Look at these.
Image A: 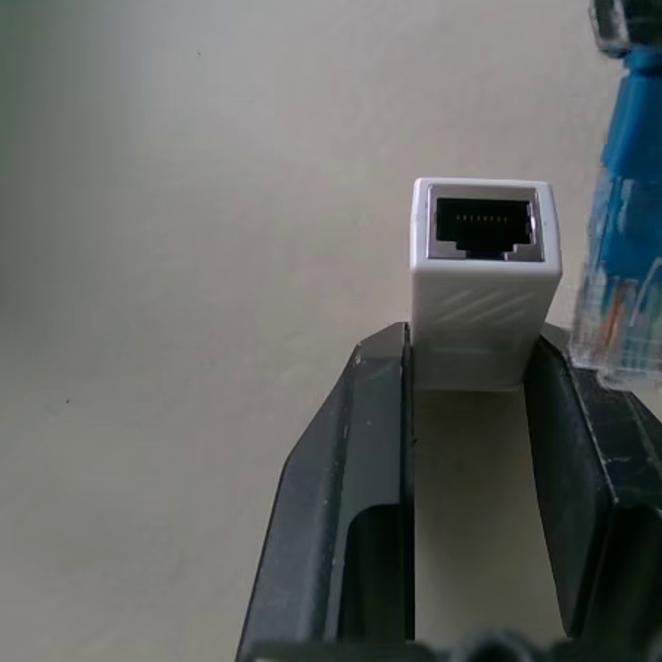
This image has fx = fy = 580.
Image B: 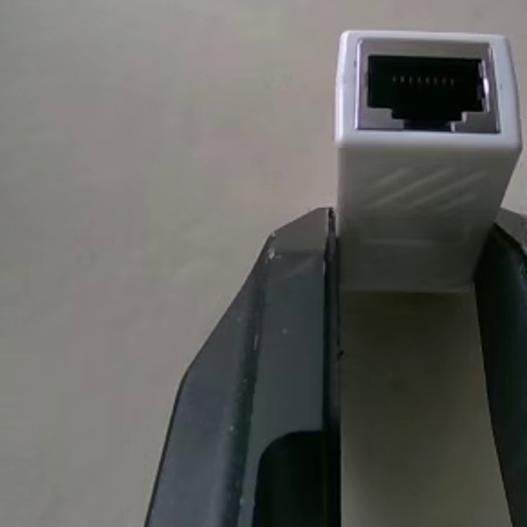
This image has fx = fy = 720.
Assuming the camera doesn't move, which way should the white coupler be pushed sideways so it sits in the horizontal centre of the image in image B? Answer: left
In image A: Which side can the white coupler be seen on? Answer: right
